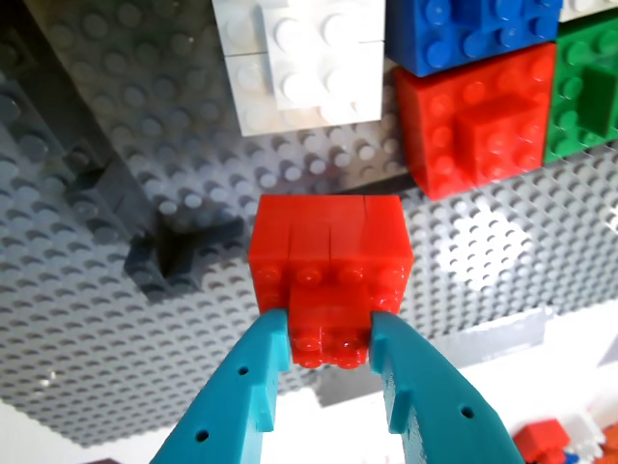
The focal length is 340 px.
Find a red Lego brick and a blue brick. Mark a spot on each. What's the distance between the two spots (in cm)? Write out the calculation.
Red Lego brick: pixel (475, 118), depth ≈ 6.9 cm
Blue brick: pixel (435, 36), depth ≈ 6.3 cm
Offset across the image ≈ 1.7 cm
Depth offset = 6.9 - 6.3 = 0.6 cm
Total distance = √(offset across the image² + depth offset²) = √(1.7² + 0.6²) = 1.8 cm
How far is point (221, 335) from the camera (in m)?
0.131
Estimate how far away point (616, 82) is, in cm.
6.5
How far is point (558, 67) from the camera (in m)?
0.070
